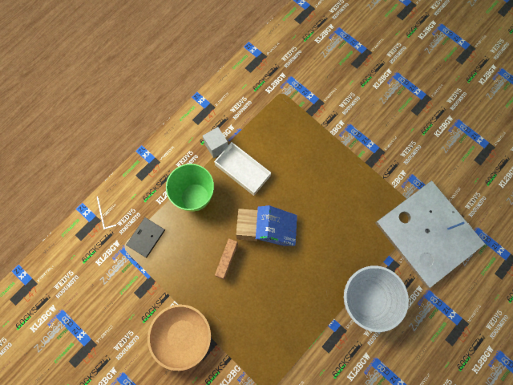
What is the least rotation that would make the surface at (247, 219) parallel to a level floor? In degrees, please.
0 degrees

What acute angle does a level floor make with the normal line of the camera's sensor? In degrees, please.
76 degrees

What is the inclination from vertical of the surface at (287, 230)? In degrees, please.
41 degrees

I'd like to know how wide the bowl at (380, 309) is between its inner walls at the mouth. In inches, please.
4.2 inches

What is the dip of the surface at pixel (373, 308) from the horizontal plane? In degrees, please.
0 degrees

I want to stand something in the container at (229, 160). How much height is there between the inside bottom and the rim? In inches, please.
0.9 inches

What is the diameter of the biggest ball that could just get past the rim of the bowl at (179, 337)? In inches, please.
4.1 inches

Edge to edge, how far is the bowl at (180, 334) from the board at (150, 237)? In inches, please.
4.3 inches

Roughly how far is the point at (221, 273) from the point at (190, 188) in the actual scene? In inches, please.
7.4 inches

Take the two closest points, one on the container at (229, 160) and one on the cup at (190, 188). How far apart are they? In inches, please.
1.7 inches

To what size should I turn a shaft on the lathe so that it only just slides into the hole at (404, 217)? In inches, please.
0.9 inches

